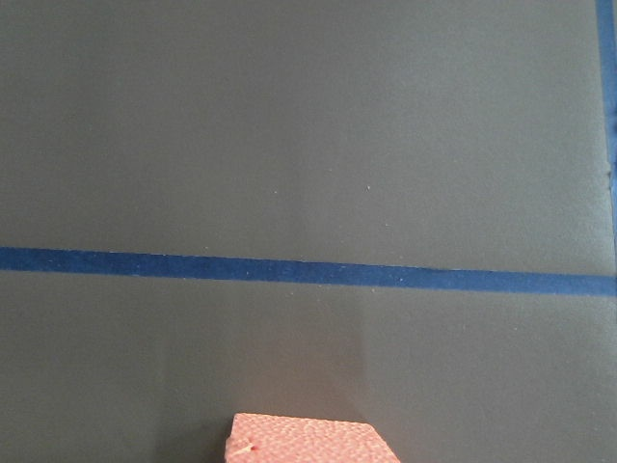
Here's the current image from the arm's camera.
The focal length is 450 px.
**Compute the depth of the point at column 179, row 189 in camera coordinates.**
203 mm

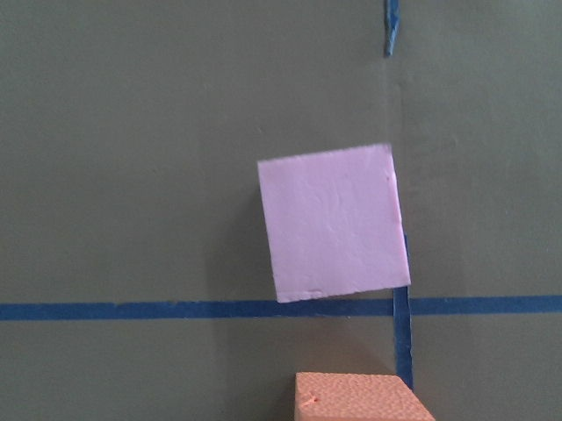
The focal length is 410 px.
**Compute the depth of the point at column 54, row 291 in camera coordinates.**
240 mm

